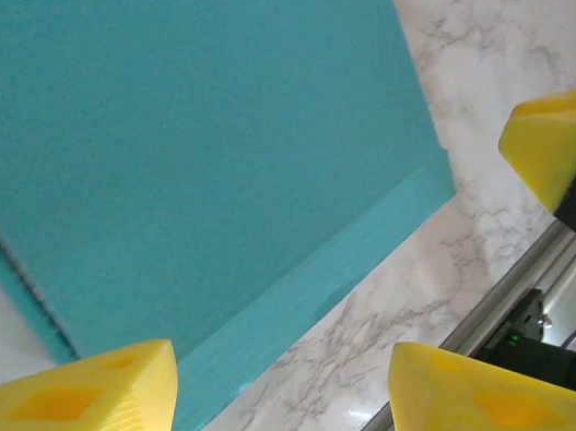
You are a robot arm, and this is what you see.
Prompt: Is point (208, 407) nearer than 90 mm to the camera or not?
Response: nope

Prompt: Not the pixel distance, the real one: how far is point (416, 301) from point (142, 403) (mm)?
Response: 271

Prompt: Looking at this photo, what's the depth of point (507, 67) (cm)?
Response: 37.2

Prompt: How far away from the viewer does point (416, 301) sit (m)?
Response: 0.314

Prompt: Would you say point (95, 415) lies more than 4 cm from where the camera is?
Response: yep

